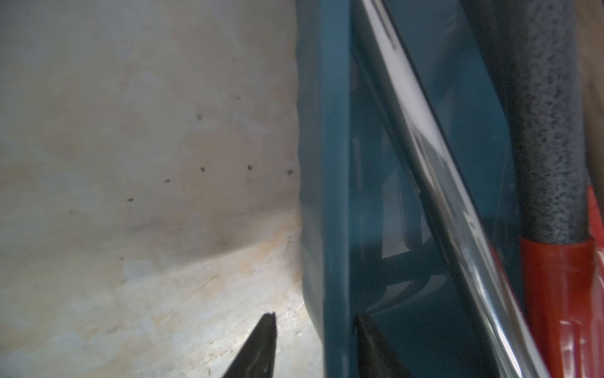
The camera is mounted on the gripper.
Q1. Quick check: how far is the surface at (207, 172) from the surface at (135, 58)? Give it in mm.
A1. 51

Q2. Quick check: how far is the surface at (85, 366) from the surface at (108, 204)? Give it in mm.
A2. 71

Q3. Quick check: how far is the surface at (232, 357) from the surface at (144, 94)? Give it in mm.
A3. 135

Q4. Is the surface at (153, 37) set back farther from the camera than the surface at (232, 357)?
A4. no

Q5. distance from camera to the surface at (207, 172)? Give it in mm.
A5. 103

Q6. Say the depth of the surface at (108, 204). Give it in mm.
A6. 91

